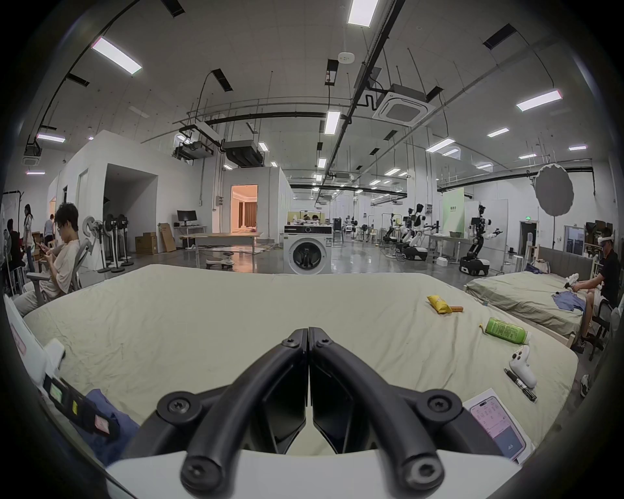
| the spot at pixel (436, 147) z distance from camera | 4.15 m |
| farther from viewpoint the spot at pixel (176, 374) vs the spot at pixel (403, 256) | The spot at pixel (403, 256) |
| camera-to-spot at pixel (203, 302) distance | 0.63 m |
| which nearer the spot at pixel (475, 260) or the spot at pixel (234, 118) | The spot at pixel (475, 260) |
